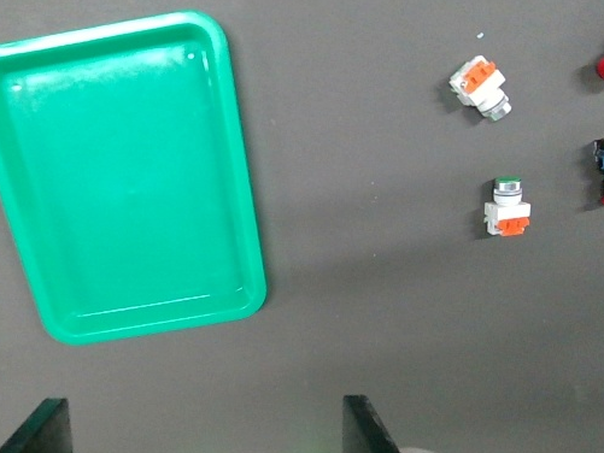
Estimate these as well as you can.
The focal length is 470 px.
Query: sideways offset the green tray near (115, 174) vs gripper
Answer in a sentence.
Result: The arm's lateral step to align the jaws with the green tray is 0.127 m left.
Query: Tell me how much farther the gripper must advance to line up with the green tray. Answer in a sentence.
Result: Along where the gripper points, the separation between its tips and the green tray is 0.368 m.
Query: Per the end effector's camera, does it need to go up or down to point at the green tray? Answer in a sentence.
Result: The gripper, to aim squarely at the green tray, must move in the image up.
